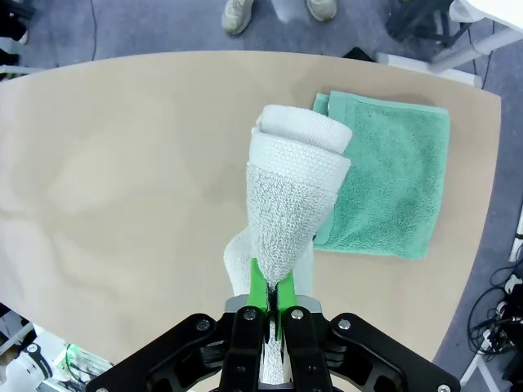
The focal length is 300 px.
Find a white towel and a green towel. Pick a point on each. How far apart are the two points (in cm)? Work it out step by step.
White towel: at (297, 165), depth ≈ 12.1 cm
Green towel: at (386, 211), depth ≈ 33.3 cm
Gap across the image ≈ 13.6 cm
Depth gap = 33.3 - 12.1 = 21.2 cm
Straight-line distance = √(gap across the image² + depth gap²) = √(13.6² + 21.2²) = 25.2 cm
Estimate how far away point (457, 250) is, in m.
0.357
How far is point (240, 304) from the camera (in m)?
0.118
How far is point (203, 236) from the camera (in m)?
0.412
